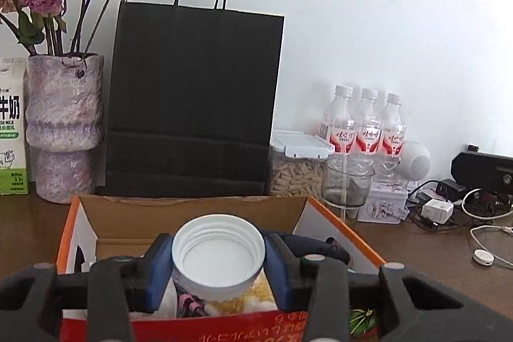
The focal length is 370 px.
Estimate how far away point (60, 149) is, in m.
0.534
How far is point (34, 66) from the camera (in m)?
0.502
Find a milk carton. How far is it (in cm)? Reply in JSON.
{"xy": [3, 128], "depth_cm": 53.7}
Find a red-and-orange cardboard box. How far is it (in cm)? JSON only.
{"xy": [340, 233], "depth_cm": 44.3}
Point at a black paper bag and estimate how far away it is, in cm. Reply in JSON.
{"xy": [193, 104], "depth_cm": 55.8}
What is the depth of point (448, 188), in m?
0.731
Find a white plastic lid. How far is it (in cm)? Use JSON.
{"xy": [217, 253], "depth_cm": 14.4}
